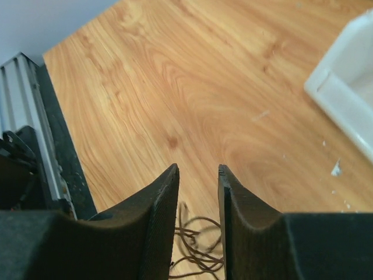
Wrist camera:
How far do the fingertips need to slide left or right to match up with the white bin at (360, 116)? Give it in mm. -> right 129
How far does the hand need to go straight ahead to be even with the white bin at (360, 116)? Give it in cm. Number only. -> 6.3
